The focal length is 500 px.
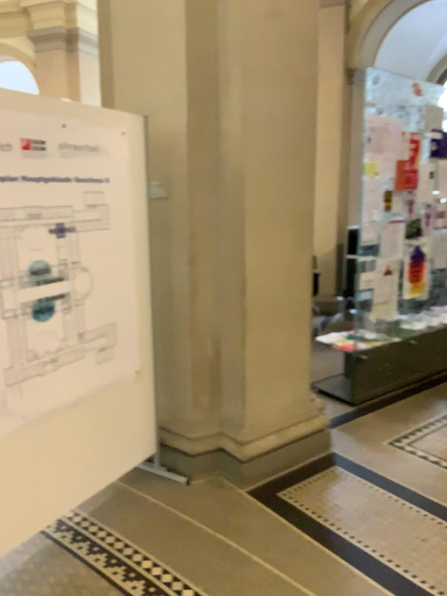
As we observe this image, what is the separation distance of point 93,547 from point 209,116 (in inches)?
84.5

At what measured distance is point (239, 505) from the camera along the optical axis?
2.55m

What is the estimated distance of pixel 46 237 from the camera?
2029 millimetres

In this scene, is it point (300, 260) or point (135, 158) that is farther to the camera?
point (300, 260)

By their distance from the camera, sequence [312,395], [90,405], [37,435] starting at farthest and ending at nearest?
1. [312,395]
2. [90,405]
3. [37,435]

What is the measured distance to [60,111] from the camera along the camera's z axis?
2043mm

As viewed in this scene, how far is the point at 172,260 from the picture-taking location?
270 centimetres

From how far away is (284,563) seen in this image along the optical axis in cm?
213

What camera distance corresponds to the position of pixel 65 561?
2.18m

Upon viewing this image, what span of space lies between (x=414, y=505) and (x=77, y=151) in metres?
2.33

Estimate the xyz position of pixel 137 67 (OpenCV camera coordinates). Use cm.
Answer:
(-47, -123, 270)

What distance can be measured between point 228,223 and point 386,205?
160cm

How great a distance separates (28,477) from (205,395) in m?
1.07

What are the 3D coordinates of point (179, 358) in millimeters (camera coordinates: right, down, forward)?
(-255, 351, 2828)

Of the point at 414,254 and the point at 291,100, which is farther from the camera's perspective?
the point at 414,254

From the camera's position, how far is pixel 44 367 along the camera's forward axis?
2.08 meters

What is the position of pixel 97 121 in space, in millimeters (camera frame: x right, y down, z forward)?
(-563, -779, 2232)

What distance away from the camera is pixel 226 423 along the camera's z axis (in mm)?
2877

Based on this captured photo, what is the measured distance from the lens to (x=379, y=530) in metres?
2.34

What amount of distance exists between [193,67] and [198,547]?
7.50 ft

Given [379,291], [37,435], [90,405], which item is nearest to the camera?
[37,435]

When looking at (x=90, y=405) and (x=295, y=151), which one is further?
(x=295, y=151)

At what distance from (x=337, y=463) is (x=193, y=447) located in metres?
0.85
